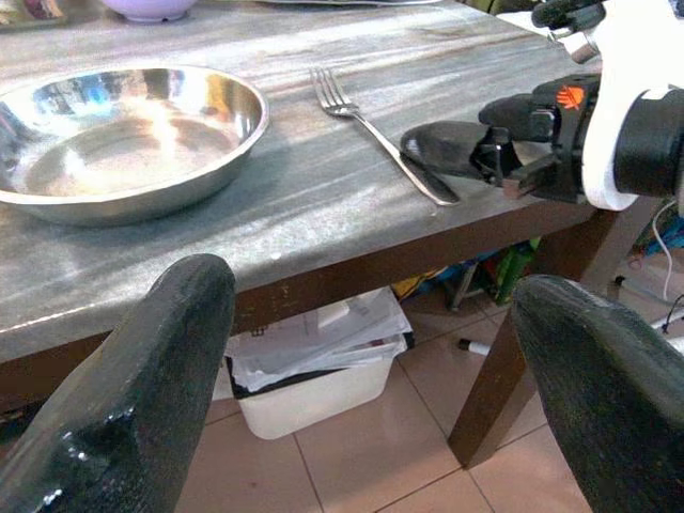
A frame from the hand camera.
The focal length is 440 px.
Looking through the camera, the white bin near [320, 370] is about 27.9 in away.
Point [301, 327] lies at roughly 28.8 in from the camera.
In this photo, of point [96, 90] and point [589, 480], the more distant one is point [96, 90].
